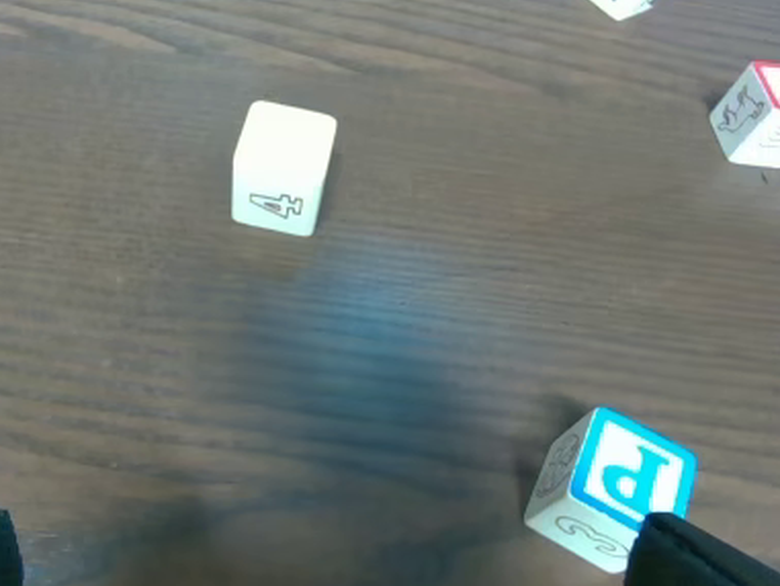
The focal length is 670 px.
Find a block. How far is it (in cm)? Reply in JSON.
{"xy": [615, 476], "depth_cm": 17.1}
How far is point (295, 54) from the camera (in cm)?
28.4
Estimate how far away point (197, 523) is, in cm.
18.1
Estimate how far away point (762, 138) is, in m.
0.273
